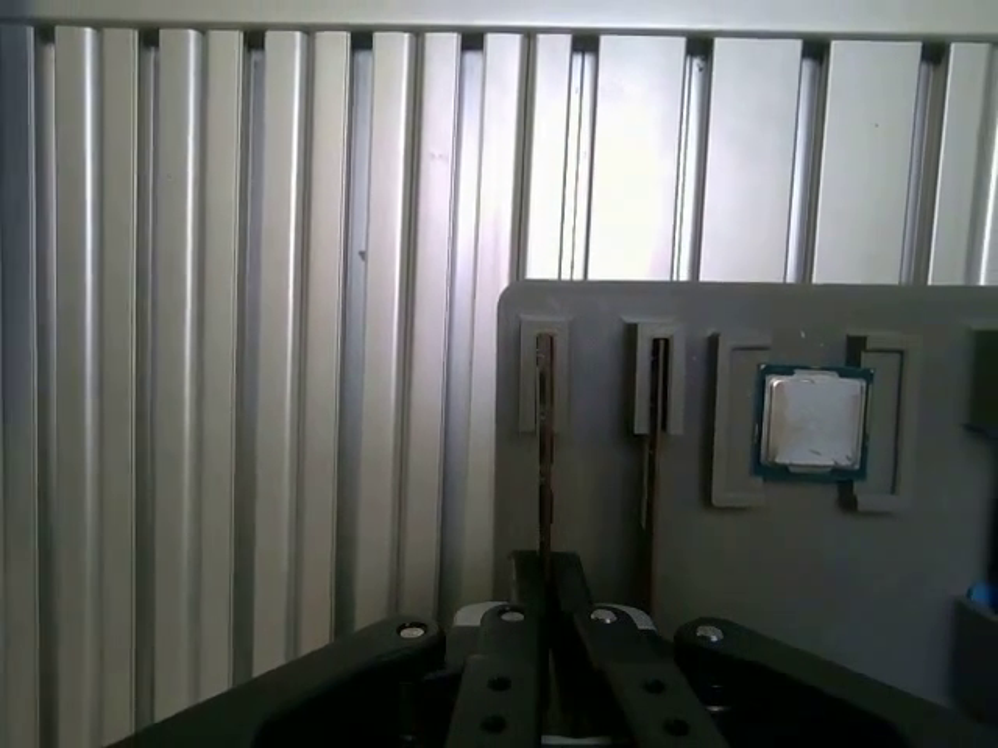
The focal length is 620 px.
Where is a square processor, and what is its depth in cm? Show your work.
Position in the image: (808, 409)
Edges: (809, 479), (815, 368)
Apparent span = √((815 - 809)² + (479 - 368)²) = 111 px
Actual span ≈ 3.7 cm
Distance from the camera = focal length × actual span / apparent span = 620 × 3.7 / 111 = 20.7 cm
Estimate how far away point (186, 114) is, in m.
0.223
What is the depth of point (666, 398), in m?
0.194
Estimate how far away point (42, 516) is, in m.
0.238
